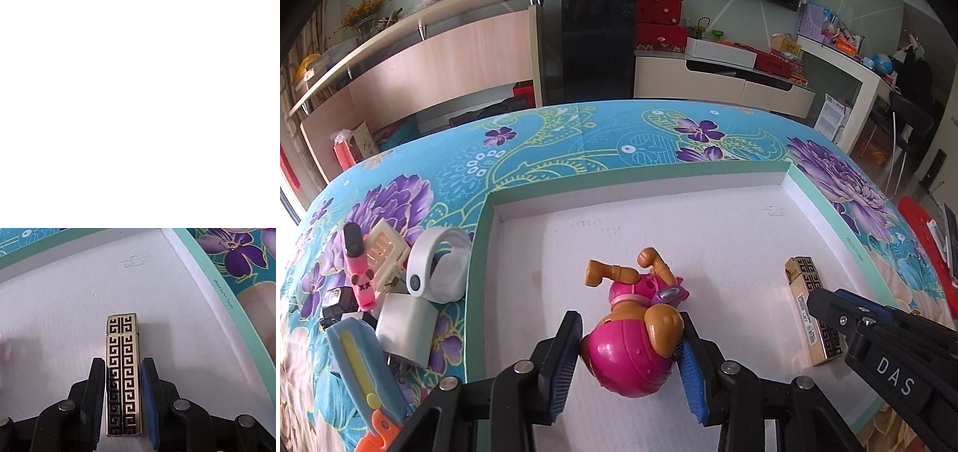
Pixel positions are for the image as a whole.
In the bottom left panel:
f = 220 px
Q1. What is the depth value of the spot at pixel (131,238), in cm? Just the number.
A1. 20.2

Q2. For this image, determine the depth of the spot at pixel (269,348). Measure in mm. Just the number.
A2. 141

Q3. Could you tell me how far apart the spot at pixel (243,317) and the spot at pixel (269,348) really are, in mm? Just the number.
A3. 41

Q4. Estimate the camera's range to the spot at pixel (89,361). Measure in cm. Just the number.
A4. 15.4

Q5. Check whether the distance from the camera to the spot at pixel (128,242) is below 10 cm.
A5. No.

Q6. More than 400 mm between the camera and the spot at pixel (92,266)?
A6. No.

